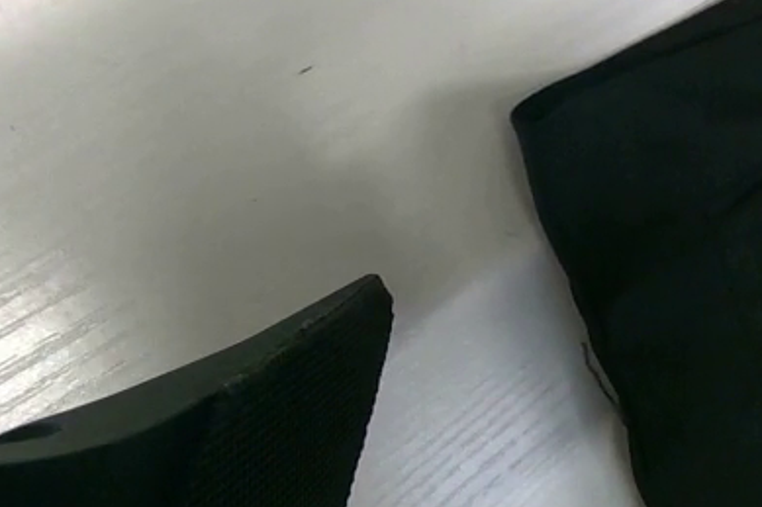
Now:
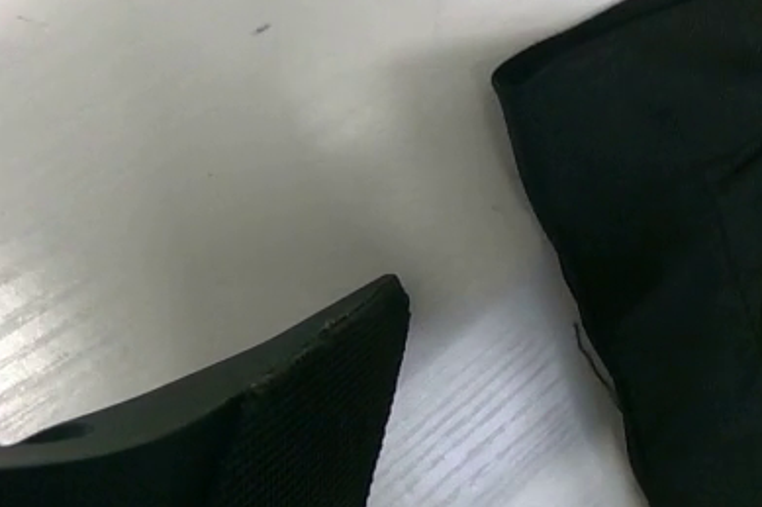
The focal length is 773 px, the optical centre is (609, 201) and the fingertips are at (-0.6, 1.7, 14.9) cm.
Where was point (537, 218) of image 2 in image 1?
[552, 246]
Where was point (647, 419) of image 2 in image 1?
[651, 435]
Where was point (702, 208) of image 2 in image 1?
[704, 237]
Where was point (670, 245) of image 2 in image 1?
[674, 271]
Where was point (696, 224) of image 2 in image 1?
[698, 251]
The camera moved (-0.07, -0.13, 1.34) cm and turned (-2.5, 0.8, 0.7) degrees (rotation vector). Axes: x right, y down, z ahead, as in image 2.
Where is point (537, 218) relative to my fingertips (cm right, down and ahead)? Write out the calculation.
Match in image 1: (552, 246)
Lens distortion: small
Without the rotation = (552, 246) rotated by (2.5, -0.8, -0.7) degrees = (542, 213)
Shift in x = 542 - 537 = 5 px, too small to triangulate
Depth by eye: about 16.3 cm
Right of the camera = (x - centre x) * depth / focal length = (537 - 609) * 16.3 / 773 = -1.5 cm
Down from the camera = (y - centre y) * depth / focal length = (218 - 201) * 16.3 / 773 = 0.4 cm
From the fingertips = (right, down, depth) - fingertips = (-1.5, 0.4, 16.3) - (-0.6, 1.7, 14.9) = (-0.9, -1.3, 1.4) cm
Would closing now pinch that exact spot? no
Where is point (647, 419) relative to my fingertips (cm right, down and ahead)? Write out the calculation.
Match in image 1: (651, 435)
Lens distortion: small
Without the rotation = (651, 435) rotated by (2.5, -0.8, -0.7) degrees = (642, 398)
Shift in y = 398 - 419 = -21 px
Pixels from centre = 398 - 201 = 197 px
Depth = (focal length * move down - pixels from centre * move ahead) / shift = (773 * (-0.13) - 197 * 1.34) / (-21) = (-100.49 - 263.98) / (-21) = -364.47 / (-21) = 17.4 cm
Right of the camera = (x - centre x) * depth / focal length = (647 - 609) * 17.4 / 773 = 0.9 cm
Down from the camera = (y - centre y) * depth / focal length = (419 - 201) * 17.4 / 773 = 4.9 cm
From the fingertips = (right, down, depth) - fingertips = (0.9, 4.9, 17.4) - (-0.6, 1.7, 14.9) = (1.5, 3.2, 2.5) cm
Would closing now pinch that exact spot? no
